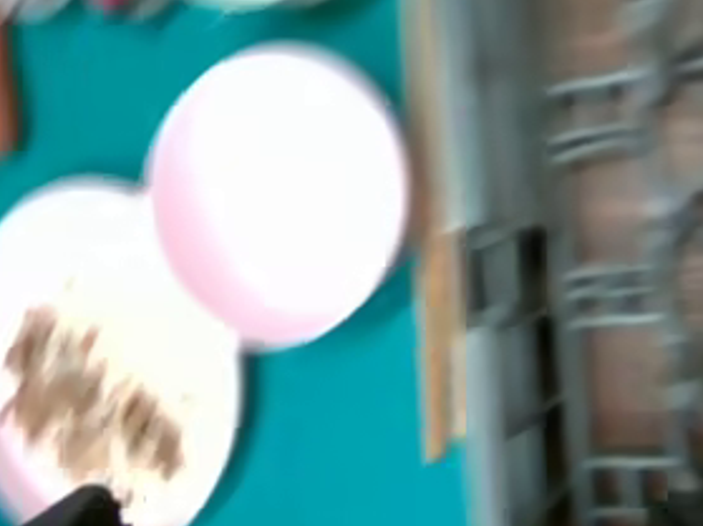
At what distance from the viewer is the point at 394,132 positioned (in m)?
0.304

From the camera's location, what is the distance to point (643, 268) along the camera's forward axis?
0.307 m

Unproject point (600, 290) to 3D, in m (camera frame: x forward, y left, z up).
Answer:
(0.313, -0.097, -0.011)

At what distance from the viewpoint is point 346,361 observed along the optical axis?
1.212 ft

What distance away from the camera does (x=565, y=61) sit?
31.7cm

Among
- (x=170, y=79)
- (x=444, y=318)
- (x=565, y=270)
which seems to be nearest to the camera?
(x=565, y=270)

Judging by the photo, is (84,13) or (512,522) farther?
(84,13)

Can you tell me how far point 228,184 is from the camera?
372mm

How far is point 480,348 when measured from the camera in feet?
0.788

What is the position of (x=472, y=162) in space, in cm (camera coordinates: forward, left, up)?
(24.2, -3.6, 3.0)

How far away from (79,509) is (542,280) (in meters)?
0.244

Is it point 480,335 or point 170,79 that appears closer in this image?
point 480,335

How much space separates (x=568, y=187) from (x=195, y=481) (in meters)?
0.226

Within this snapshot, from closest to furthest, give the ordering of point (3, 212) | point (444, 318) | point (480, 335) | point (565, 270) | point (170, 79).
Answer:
point (480, 335) < point (565, 270) < point (444, 318) < point (170, 79) < point (3, 212)

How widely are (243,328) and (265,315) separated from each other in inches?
0.47

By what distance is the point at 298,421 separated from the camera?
382 millimetres

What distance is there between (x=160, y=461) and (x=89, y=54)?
0.215 m

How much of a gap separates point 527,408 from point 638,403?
0.069 m

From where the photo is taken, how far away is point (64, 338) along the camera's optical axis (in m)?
0.438

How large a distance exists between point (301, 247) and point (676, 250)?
158 mm

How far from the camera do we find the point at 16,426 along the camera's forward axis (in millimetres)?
454

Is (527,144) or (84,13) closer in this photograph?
(527,144)

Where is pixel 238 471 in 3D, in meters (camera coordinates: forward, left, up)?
(0.397, 0.054, -0.100)
